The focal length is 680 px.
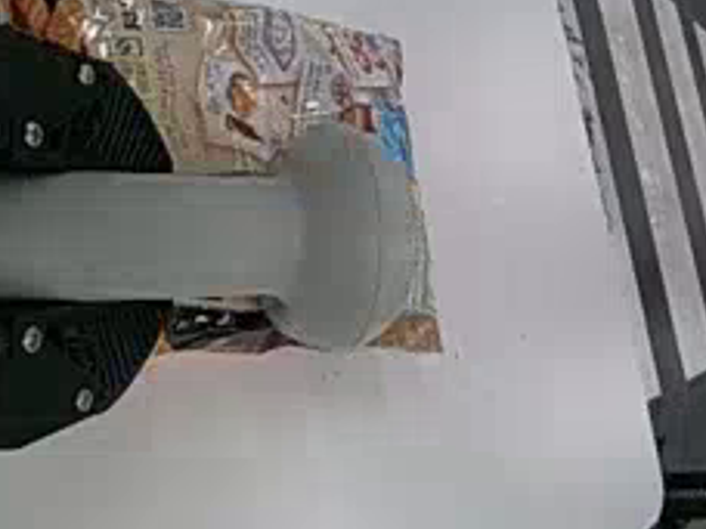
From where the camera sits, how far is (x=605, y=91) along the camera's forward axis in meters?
2.90

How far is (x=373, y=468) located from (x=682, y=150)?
12.552 feet

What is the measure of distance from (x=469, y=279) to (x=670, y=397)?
2.66 metres

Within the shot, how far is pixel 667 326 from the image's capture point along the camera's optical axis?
2860 millimetres

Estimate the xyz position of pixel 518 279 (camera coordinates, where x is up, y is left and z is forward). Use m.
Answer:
(-0.011, -0.118, 0.477)

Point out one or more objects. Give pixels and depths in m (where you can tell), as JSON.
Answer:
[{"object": "scanner", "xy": [348, 236]}, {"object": "tan bag", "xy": [221, 88], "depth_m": 0.285}]

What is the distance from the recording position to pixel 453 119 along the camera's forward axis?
45.7cm

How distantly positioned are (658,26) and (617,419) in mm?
3926

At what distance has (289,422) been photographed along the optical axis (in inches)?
12.08

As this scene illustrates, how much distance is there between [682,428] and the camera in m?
2.76

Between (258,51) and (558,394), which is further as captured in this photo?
(558,394)

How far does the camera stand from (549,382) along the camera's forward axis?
481 mm

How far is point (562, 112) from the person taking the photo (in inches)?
23.33

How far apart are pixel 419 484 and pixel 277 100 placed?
8.29 inches

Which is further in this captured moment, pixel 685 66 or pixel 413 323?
pixel 685 66

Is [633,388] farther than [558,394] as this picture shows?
Yes

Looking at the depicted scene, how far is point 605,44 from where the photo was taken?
302.0 cm

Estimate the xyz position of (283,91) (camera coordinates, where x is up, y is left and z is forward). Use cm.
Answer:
(8.0, 3.2, 30.7)
